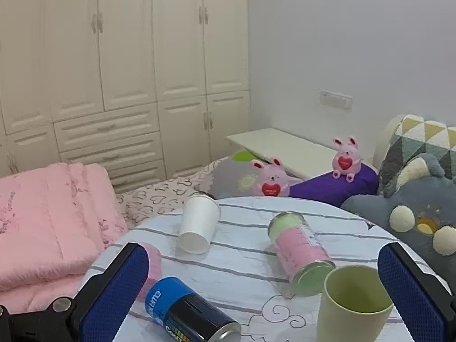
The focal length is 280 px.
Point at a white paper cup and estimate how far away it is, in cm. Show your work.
Pixel: (200, 215)
Endpoints: (183, 218), (215, 229)
Span in pixels = sqrt((215 - 183)**2 + (229 - 218)**2) = 34 px
Real span ~ 5.7 cm
Distance from the camera = focal length * real span / span in pixels = 280 * 5.7 / 34 = 46.9 cm
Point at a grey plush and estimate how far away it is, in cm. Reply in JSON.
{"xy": [433, 196], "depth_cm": 77.5}
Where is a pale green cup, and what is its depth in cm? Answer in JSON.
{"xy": [358, 316], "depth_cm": 21.1}
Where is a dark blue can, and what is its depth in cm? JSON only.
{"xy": [203, 329], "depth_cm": 24.6}
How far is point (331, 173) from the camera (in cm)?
106.0
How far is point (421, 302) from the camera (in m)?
0.07
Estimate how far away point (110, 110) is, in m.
1.71
